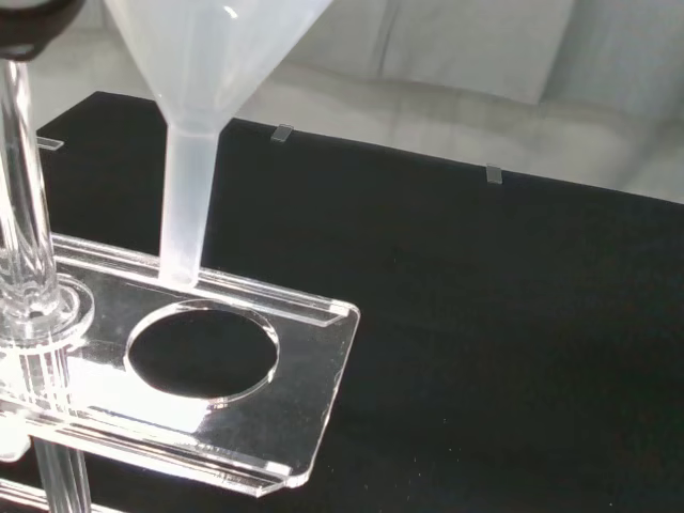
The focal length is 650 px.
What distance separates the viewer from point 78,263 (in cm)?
22.9

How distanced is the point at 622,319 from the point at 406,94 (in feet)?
2.01

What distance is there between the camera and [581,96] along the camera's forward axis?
100.7 centimetres

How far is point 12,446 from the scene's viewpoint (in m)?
0.20

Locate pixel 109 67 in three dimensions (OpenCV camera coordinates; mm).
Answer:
(-403, -326, 1128)

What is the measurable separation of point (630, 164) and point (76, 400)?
108.6 centimetres

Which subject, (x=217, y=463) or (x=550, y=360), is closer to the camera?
(x=217, y=463)

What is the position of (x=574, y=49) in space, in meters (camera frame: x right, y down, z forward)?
(0.334, -0.303, 0.958)

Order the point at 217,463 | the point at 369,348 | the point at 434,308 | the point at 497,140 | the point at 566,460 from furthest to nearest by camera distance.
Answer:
1. the point at 497,140
2. the point at 434,308
3. the point at 369,348
4. the point at 566,460
5. the point at 217,463

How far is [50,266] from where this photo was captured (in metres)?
0.20

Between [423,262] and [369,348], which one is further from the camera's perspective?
[423,262]

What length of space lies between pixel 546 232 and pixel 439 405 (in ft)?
0.99

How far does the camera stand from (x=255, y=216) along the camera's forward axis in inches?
24.87

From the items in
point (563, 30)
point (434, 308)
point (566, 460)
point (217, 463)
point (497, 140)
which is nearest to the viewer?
point (217, 463)

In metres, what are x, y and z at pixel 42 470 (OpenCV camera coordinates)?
(-0.113, 0.080, 0.246)

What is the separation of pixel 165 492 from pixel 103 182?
0.37 meters

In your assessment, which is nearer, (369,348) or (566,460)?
(566,460)

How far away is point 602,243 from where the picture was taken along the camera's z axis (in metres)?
0.69

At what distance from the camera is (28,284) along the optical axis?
7.94 inches

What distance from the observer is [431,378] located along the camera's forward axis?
0.48 m

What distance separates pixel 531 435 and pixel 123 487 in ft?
0.86

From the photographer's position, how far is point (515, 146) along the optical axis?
1.11 metres

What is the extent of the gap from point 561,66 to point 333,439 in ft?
2.50
